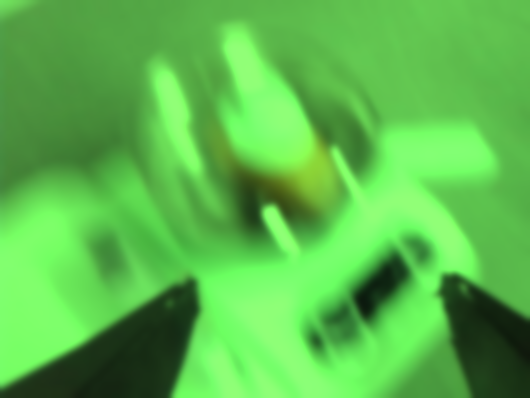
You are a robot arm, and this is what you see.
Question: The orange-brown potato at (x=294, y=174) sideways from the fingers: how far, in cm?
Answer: Left 1.8cm.

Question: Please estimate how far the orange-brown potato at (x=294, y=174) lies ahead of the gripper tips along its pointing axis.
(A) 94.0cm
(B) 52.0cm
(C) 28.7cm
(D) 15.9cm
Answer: D

